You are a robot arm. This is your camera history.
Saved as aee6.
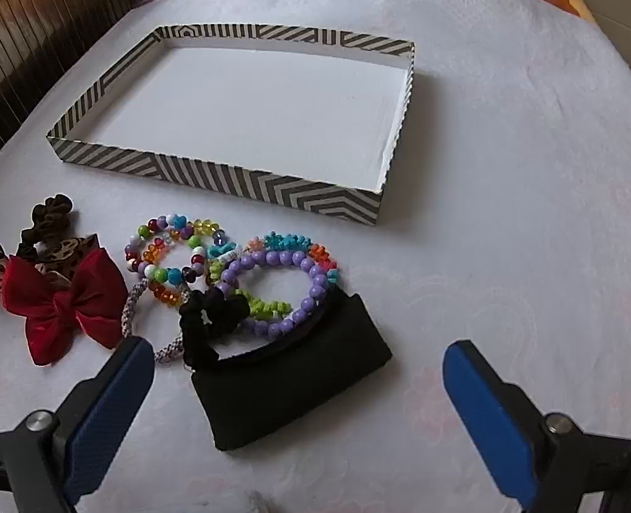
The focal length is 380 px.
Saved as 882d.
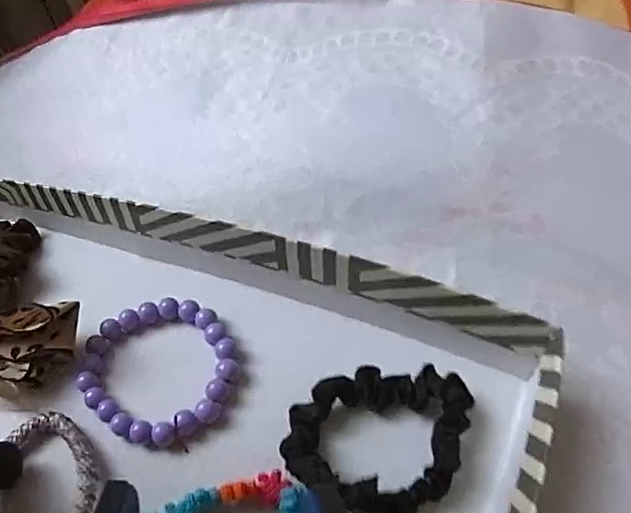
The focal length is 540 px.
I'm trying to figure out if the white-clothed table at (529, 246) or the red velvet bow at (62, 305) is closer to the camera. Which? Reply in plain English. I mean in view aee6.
When the white-clothed table at (529, 246) and the red velvet bow at (62, 305) are compared by distance to the camera, the closer is the red velvet bow.

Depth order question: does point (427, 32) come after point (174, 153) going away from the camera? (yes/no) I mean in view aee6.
Yes.

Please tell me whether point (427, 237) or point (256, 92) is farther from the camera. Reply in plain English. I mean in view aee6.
Between point (256, 92) and point (427, 237), the one that lies farther from the camera is point (256, 92).

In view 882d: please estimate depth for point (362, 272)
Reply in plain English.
The distance between the lens and point (362, 272) is 19.8 cm.

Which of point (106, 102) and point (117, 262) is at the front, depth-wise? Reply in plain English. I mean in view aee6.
Looking at point (106, 102) and point (117, 262), the camera sits closer to point (117, 262).

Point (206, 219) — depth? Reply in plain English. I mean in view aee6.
The camera is separated from point (206, 219) by 28.2 cm.

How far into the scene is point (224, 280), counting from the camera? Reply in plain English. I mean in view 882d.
The depth of point (224, 280) is 23.6 cm.

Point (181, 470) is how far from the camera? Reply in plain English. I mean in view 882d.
The estimated depth of point (181, 470) from the camera is 17.9 cm.

